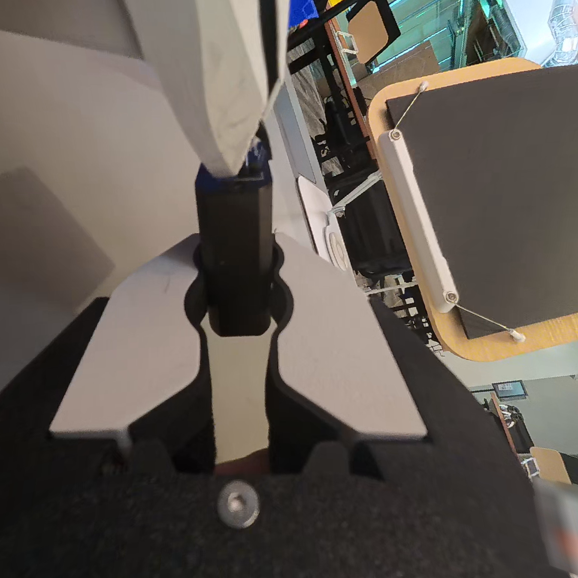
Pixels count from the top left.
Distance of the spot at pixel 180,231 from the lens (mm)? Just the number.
213
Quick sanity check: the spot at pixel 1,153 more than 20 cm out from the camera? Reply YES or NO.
NO
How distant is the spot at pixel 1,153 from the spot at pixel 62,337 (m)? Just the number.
0.100
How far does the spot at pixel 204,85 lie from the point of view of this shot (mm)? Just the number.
59
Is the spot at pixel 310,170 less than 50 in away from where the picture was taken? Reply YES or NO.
YES
